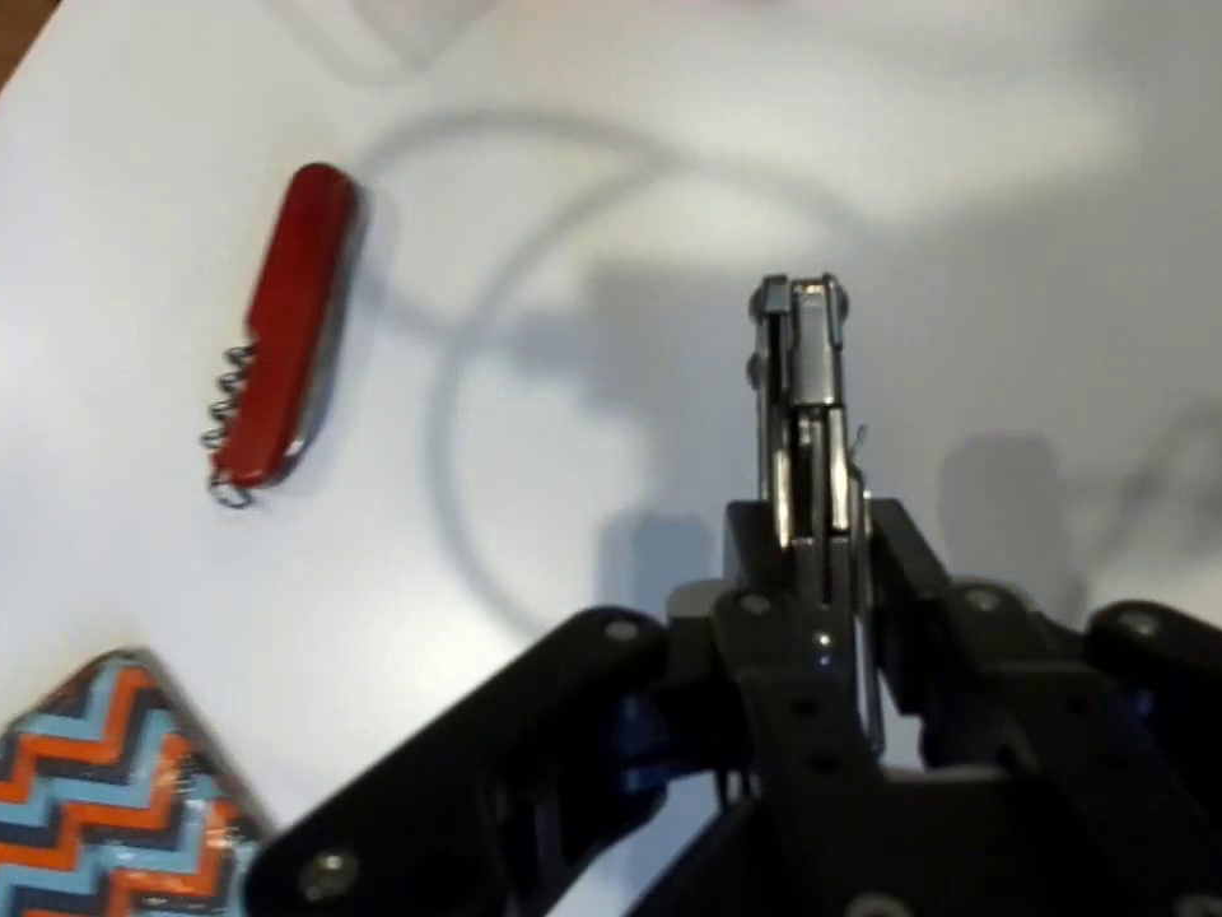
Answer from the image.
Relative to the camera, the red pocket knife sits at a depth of 25.4cm.
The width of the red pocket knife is 2.6cm.
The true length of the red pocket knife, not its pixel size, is 9.9cm.
